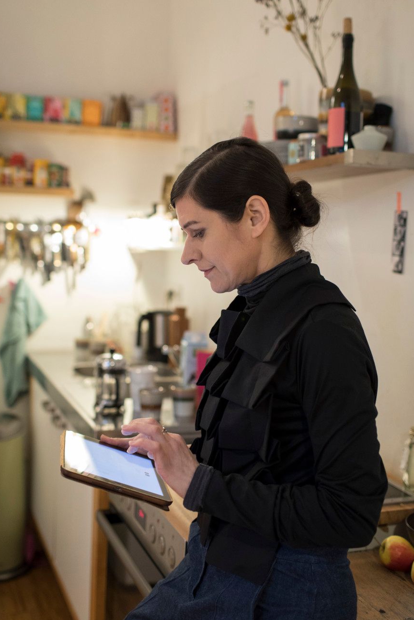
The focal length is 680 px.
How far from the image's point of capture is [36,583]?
125 inches

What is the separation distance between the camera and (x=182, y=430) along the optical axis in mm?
2268

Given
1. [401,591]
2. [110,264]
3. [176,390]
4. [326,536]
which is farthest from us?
[110,264]

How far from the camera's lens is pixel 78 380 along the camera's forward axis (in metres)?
2.94

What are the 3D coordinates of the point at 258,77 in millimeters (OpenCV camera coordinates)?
(210, -940, 2726)

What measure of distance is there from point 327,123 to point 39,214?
2.05 meters

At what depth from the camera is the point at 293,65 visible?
2.45m

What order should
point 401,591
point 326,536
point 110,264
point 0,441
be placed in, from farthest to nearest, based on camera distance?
1. point 110,264
2. point 0,441
3. point 401,591
4. point 326,536

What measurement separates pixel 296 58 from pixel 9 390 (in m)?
2.13

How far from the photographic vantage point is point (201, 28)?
331 centimetres

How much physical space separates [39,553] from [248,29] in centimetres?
269

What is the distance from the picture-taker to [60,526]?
9.38 ft

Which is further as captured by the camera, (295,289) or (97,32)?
(97,32)

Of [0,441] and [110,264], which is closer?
[0,441]

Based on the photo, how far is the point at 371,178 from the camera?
1956 mm

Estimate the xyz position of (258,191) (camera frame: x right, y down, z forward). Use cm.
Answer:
(9, -20, 114)

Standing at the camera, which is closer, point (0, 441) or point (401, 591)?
point (401, 591)

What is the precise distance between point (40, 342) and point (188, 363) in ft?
3.89

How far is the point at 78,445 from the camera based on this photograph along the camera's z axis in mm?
1320

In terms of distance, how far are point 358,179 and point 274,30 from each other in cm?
90

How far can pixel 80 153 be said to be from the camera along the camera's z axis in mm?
3589

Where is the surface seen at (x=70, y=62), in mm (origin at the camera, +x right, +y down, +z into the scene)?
(-717, -1298, 3539)

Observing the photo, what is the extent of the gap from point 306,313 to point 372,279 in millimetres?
1006
